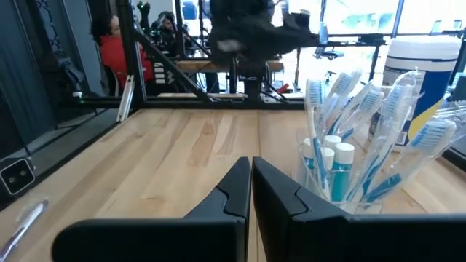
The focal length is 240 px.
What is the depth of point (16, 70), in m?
2.21
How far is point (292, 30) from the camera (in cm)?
31.4
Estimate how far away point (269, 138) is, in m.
0.54
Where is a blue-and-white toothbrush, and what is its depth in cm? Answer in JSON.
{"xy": [397, 104], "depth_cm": 19.5}
